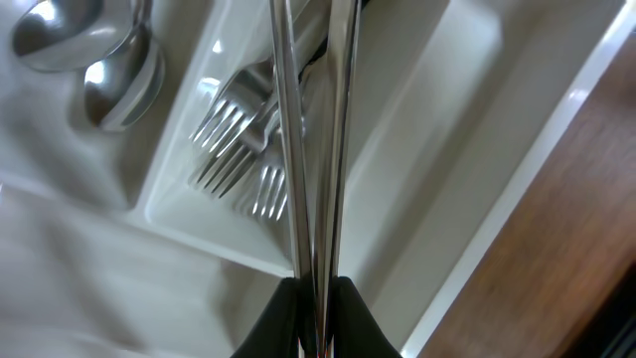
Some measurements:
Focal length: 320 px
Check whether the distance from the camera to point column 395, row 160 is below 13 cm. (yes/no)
no
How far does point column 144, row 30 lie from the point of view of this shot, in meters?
about 0.188 m
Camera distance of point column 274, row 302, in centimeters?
about 7.6 cm
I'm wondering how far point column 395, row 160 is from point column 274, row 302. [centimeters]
about 18.6 cm
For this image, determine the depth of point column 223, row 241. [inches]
about 7.9 in
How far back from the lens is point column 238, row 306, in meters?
about 0.255 m
